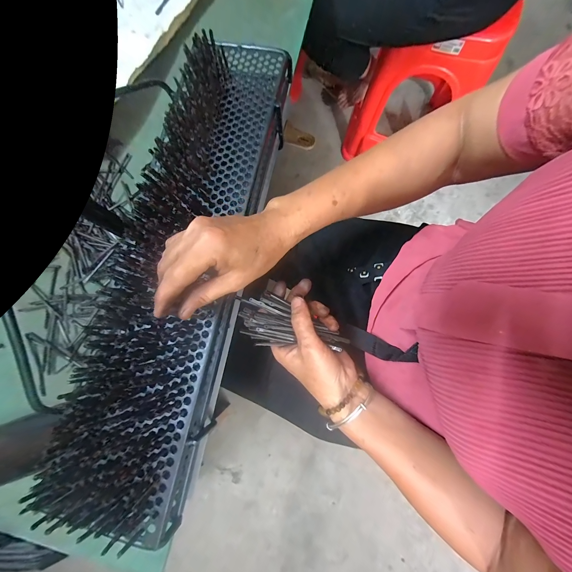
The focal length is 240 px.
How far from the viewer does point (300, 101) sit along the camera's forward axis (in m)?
1.087

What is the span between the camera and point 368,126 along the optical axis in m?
0.919

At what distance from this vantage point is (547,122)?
171mm

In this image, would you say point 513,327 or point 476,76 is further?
point 476,76

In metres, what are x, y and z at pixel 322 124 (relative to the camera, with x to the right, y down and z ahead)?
(0.168, -0.738, 1.108)

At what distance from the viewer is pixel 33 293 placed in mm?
383

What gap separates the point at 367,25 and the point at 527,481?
0.890 m

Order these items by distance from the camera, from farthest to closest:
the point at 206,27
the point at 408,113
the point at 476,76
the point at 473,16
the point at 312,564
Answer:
the point at 408,113
the point at 312,564
the point at 476,76
the point at 473,16
the point at 206,27

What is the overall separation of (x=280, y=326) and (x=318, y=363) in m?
0.057

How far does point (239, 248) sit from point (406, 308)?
0.220 meters

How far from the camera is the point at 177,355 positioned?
0.265m

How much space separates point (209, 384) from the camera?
0.970 ft

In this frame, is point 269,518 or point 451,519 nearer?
point 451,519

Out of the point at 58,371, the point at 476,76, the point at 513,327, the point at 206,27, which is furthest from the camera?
the point at 476,76

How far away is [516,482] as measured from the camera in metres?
0.177

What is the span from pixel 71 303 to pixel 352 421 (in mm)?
435

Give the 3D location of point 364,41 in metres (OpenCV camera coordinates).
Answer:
(0.201, -0.629, 0.625)

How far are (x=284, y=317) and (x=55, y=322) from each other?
1.200ft

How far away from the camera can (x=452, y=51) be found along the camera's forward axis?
643 millimetres

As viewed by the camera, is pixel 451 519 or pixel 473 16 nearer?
pixel 451 519

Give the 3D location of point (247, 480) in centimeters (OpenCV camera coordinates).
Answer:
(-13.6, 69.4, 86.9)

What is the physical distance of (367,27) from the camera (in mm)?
601

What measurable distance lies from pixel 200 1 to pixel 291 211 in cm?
57.8
